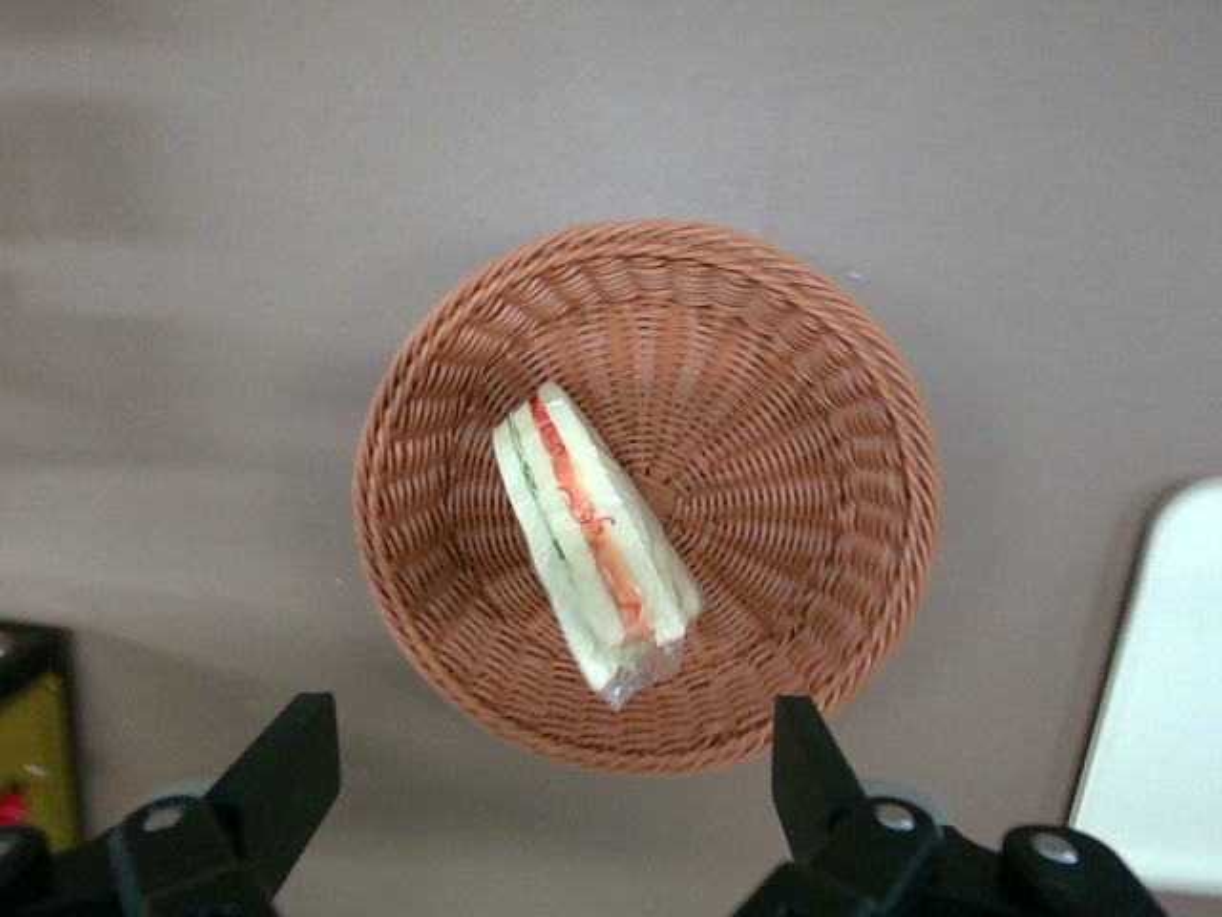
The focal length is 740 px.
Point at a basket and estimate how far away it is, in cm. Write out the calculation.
Location: (821, 383)
Endpoints: (398, 641), (895, 351)
Span in pixels = √((895 − 398)² + (641 − 351)²) = 575 px
True span ≈ 29.2 cm
Distance = focal length × true span / span in pixels = 740 × 29.2 / 575 = 37.6 cm
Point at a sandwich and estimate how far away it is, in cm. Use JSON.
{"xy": [592, 545], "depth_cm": 33.3}
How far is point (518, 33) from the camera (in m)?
0.37
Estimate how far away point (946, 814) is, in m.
0.47
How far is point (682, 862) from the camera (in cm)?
49.1
